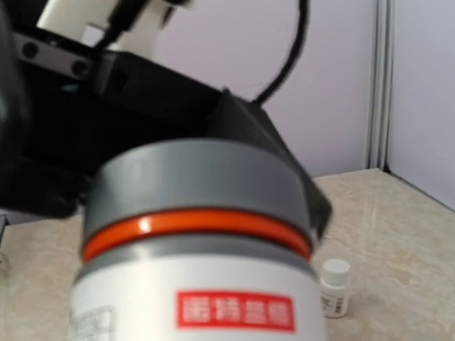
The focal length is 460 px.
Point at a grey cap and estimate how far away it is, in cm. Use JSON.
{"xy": [179, 174], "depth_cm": 8.2}
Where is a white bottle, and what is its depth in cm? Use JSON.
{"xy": [335, 276], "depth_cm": 45.9}
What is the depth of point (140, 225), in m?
0.08
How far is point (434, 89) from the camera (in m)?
0.73
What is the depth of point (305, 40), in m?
0.80
